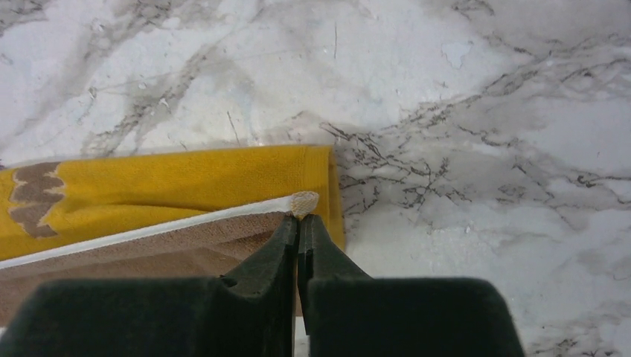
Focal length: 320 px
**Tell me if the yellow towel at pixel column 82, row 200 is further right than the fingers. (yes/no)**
No.

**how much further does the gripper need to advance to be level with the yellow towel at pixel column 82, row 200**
It's 58 millimeters.

